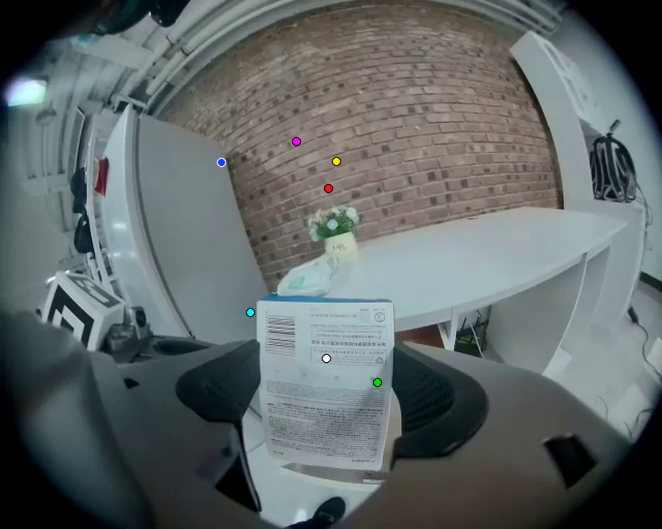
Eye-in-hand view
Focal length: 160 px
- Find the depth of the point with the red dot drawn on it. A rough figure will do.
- 708 mm
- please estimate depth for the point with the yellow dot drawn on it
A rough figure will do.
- 662 mm
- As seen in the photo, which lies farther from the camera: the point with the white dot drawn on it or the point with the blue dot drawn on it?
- the point with the blue dot drawn on it
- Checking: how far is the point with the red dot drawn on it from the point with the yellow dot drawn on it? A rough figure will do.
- 136 mm
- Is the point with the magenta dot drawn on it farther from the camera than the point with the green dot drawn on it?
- yes
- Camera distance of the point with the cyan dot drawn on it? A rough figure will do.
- 671 mm
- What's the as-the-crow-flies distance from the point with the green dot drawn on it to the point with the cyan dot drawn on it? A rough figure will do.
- 736 mm
